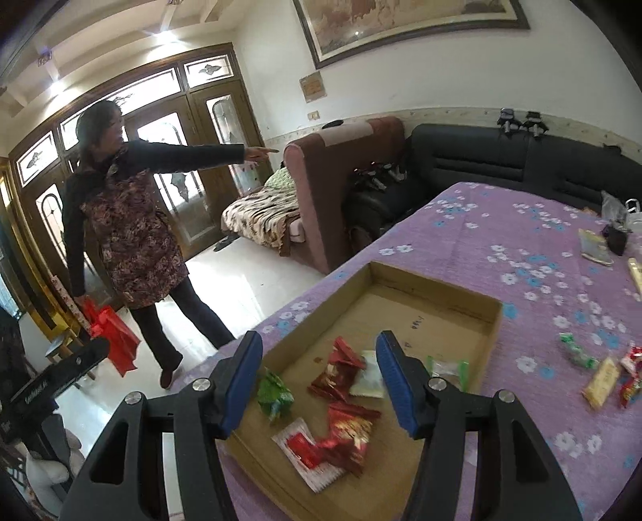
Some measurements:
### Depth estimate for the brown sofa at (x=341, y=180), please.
137.9 cm.

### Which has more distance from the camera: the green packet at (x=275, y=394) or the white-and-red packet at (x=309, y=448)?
The green packet.

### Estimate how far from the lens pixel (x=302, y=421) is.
21.7 cm.

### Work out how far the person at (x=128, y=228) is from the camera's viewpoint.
67.8 cm.

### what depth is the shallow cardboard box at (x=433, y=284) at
29.8 cm.

